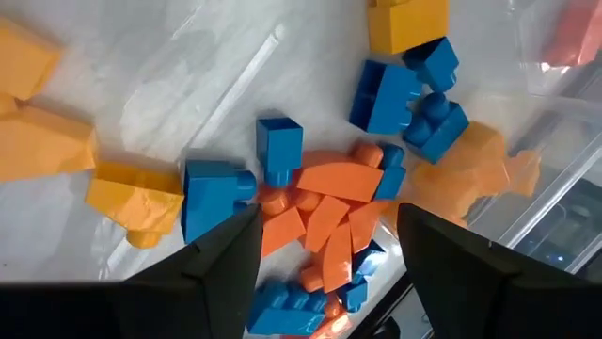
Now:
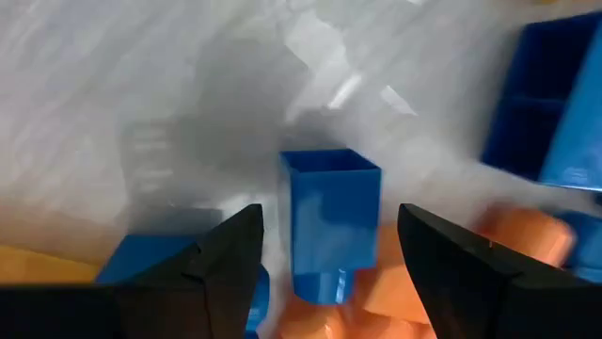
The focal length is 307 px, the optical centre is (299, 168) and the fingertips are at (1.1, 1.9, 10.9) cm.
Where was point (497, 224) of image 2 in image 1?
[357, 150]
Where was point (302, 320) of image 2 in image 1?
[269, 195]
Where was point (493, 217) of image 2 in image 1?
[356, 147]
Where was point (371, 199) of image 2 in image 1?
[299, 140]
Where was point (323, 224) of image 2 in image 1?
[279, 151]
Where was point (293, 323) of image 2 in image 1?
[264, 196]
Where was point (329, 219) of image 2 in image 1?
[281, 149]
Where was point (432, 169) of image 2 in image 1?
[327, 126]
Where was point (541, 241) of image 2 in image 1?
[372, 157]
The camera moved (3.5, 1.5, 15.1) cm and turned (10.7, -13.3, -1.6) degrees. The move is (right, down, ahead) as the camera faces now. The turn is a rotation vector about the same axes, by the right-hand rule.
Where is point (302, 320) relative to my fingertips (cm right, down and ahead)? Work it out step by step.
In image 1: (269, 195)
Lens distortion: small
Corrected for the turn = (269, 195) rotated by (-10.7, 13.3, 1.6) degrees = (339, 255)
Disparity in y = 255 - 320 = -65 px
Pixels from centre = 255 - 168 = 87 px
Depth = (focal length × move down - pixels from centre × move ahead) / disparity = (307 × 1.5 - 87 × 15.1) / (-65) = (460.5 - 1313.7) / (-65) = -853.2 / (-65) = 13.1 cm
Right of the camera = (x - centre x) × depth / focal length = (302 - 299) × 13.1 / 307 = 0.1 cm
Down from the camera = (y - centre y) × depth / focal length = (320 - 168) × 13.1 / 307 = 6.5 cm
From the fingertips = (right, down, depth) - fingertips = (0.1, 6.5, 13.1) - (1.1, 1.9, 10.9) = (-1.0, 4.6, 2.2) cm
Between the fingers? no
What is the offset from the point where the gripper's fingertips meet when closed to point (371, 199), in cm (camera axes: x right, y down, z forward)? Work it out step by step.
In image 1: (299, 140)
Lens distortion: small
Corrected for the turn = (299, 140) rotated by (-10.7, 13.3, 1.6) degrees = (372, 199)
Disparity in x = 372 - 371 = 1 px, too small to triangulate
Depth ≈ 10.6 cm
Right of the camera = (x - centre x) × depth / focal length = (371 - 299) × 10.6 / 307 = 2.5 cm
Down from the camera = (y - centre y) × depth / focal length = (199 - 168) × 10.6 / 307 = 1.1 cm
From the fingertips = (right, down, depth) - fingertips = (2.5, 1.1, 10.6) - (1.1, 1.9, 10.9) = (1.4, -0.8, -0.3) cm
Between the fingers? yes
